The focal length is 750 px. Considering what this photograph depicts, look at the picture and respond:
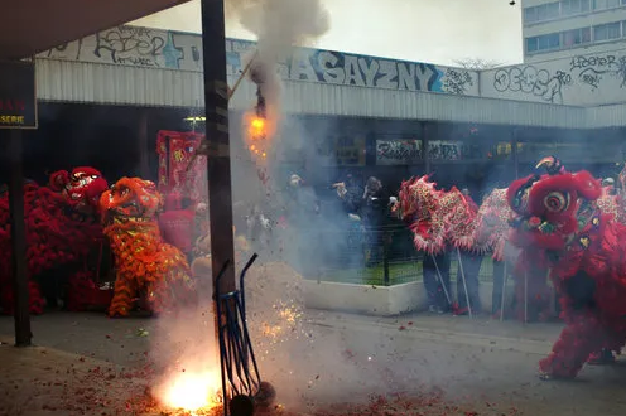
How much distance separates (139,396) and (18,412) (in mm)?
1043

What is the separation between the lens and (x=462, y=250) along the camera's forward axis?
10.9 m

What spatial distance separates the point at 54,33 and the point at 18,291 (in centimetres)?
341

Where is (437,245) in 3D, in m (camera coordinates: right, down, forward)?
(1.82, 0.55, 11.04)

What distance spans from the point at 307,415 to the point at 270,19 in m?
3.29

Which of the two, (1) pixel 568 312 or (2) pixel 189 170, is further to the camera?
(2) pixel 189 170

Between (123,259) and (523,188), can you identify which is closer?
(523,188)

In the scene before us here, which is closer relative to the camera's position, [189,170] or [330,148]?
[189,170]

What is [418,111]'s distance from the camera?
21.3 meters

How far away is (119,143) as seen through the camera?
2121 centimetres

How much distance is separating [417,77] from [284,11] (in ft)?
69.5

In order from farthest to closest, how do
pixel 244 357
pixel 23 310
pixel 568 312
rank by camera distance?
pixel 23 310
pixel 568 312
pixel 244 357

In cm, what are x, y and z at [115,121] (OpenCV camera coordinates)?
(-502, -220, 1909)

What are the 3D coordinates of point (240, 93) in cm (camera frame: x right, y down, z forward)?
(-125, -197, 1296)

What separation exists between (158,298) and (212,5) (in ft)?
21.0

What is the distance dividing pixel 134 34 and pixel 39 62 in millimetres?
4015

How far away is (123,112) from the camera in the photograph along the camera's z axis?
18172 millimetres

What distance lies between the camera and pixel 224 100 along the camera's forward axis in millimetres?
6269

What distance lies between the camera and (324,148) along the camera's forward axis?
887 inches

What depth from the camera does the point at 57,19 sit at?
7.46 metres

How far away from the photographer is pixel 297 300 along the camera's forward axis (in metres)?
7.61

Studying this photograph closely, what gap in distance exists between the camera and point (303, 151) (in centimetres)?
1703

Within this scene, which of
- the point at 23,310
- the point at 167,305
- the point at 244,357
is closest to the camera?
the point at 244,357
